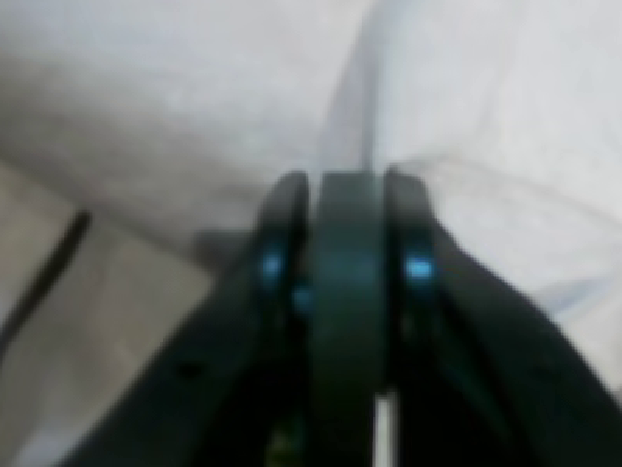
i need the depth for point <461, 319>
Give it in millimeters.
Point <461, 319> sits about 86 millimeters away.
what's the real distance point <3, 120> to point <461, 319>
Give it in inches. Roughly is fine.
About 3 inches, straight-line.
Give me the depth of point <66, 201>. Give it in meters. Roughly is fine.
0.14 meters, roughly.
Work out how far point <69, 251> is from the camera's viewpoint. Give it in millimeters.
It's roughly 144 millimeters from the lens.
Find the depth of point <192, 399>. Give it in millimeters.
Its depth is about 77 millimeters.
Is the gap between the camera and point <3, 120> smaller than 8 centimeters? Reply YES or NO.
NO
